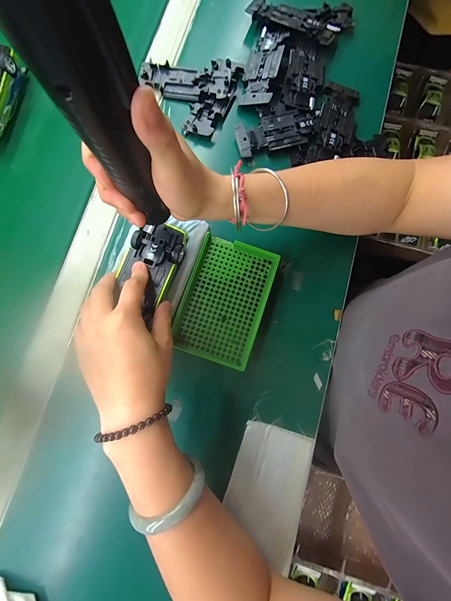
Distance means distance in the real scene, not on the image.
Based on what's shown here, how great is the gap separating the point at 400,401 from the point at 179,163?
0.716ft

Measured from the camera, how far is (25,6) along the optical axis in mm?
90

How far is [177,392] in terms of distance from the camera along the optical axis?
11.96 inches

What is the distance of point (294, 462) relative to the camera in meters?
0.29

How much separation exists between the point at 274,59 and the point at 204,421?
464 mm

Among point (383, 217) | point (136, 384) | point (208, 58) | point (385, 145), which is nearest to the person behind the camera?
point (136, 384)

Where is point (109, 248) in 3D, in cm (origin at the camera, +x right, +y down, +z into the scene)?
(-14.4, -6.5, 33.1)

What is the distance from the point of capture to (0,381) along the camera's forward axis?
626 mm

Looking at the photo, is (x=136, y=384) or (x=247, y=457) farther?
(x=247, y=457)

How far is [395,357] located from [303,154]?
276mm

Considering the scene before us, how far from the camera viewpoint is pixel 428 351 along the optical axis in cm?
18.4

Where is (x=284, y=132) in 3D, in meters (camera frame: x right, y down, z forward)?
(0.077, -0.219, 0.347)

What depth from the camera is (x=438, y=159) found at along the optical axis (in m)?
0.26

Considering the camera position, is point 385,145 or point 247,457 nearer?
point 247,457

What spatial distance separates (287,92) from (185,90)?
13.7 cm

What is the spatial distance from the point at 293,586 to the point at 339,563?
0.32m

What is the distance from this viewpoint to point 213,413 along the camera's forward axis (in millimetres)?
299

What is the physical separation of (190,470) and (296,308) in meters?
0.20

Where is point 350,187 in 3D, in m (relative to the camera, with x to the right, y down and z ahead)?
(0.119, -0.108, 0.253)

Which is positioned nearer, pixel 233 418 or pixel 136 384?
pixel 136 384

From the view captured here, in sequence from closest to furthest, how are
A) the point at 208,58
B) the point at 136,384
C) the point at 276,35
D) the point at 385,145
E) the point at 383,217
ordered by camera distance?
1. the point at 136,384
2. the point at 383,217
3. the point at 276,35
4. the point at 385,145
5. the point at 208,58

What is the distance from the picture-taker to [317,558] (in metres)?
0.45

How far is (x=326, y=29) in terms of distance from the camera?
0.36 meters
